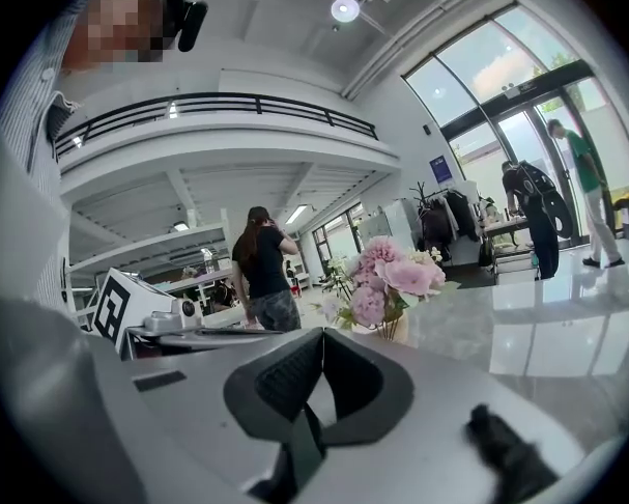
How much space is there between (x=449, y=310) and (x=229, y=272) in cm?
153.4

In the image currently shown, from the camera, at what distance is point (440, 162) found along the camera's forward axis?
212.3 cm

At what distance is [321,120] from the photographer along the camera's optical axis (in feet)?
7.650

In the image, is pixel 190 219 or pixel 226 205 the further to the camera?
pixel 226 205

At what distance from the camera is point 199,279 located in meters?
1.181

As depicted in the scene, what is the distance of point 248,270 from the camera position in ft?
3.966

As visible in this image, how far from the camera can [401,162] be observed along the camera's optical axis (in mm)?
2820

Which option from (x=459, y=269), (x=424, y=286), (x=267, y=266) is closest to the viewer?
(x=424, y=286)

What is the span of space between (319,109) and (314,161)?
55.38 inches

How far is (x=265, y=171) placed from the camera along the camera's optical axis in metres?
2.399

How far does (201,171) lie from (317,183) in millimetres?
2298

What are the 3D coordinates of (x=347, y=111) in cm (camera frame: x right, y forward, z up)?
(76.9, 298.7, 341.9)

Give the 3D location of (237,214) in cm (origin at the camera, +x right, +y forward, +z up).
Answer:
(-187.9, 357.9, 92.0)

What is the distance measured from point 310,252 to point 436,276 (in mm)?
4586

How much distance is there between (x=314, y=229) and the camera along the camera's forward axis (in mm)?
4691

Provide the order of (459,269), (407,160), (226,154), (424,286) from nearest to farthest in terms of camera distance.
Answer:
(424,286) < (226,154) < (459,269) < (407,160)

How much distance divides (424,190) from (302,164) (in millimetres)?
2397

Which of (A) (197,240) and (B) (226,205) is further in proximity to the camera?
(B) (226,205)

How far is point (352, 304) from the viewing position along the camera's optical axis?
16.4cm

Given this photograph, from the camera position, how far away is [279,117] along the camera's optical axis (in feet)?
5.290

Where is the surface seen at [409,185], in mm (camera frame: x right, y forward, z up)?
(1990, 2809, 1410)

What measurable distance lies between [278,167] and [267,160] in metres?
0.631

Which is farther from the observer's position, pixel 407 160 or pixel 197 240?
pixel 407 160
